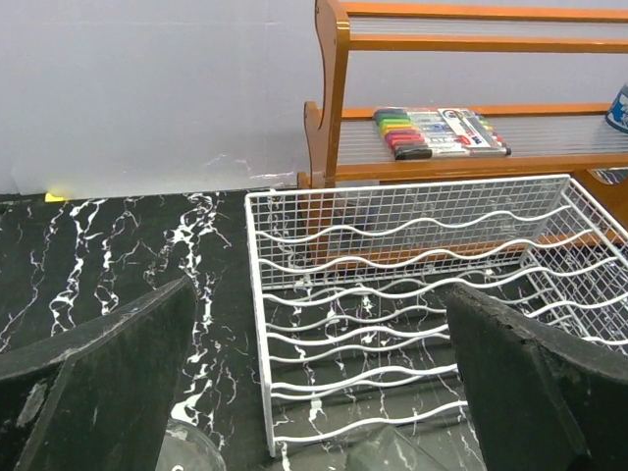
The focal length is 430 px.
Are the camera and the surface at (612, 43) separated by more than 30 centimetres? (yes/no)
yes
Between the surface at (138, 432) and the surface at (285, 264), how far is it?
43.4 centimetres
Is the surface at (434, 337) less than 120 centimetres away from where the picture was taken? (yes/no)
yes
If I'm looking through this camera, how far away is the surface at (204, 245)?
57.2 centimetres
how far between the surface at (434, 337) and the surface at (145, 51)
49.8 centimetres
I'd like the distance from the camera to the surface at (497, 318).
10.6 centimetres
